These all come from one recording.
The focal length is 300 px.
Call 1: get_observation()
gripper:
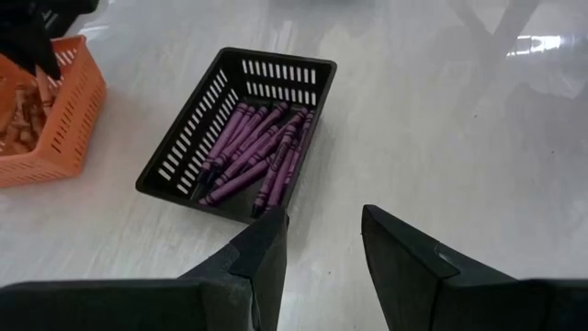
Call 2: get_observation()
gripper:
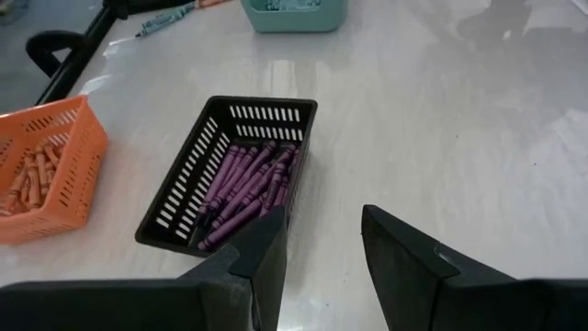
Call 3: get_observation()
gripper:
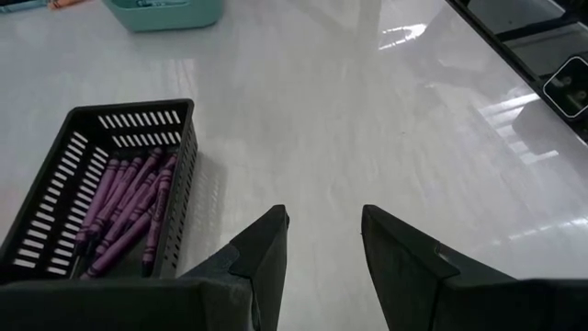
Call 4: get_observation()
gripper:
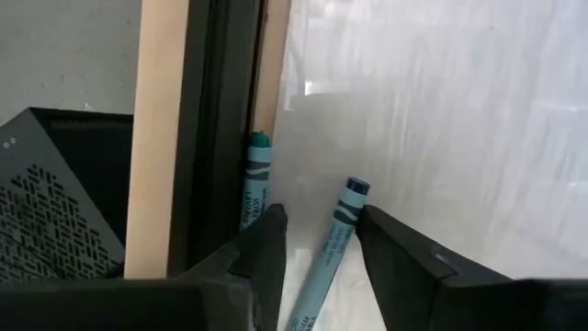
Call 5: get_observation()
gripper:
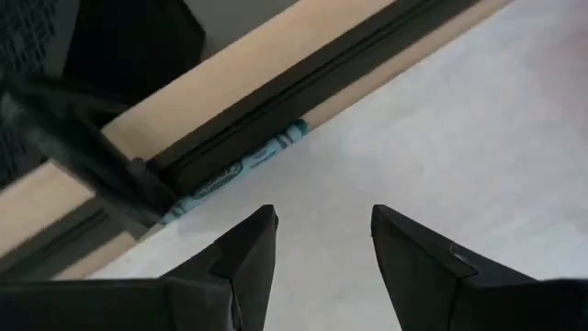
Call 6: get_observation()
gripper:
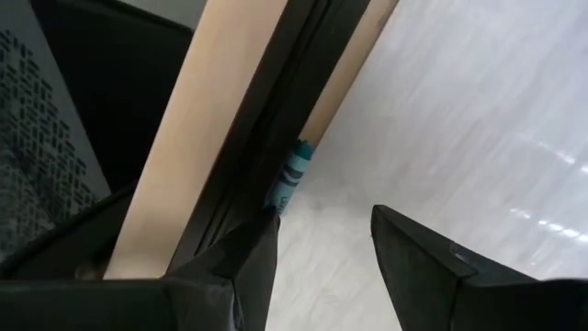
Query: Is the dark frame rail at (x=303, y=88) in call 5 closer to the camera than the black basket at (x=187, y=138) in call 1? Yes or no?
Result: yes
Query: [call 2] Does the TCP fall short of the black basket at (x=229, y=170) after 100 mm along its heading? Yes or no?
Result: yes
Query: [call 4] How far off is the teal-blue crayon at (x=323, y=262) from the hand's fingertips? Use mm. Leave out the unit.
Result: 16
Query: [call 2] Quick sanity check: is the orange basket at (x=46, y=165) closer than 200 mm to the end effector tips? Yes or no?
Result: no
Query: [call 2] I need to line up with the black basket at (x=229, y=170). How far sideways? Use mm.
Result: left 79
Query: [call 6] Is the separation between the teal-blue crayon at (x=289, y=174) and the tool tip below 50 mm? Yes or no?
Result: yes
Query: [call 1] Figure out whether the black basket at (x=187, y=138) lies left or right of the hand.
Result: left
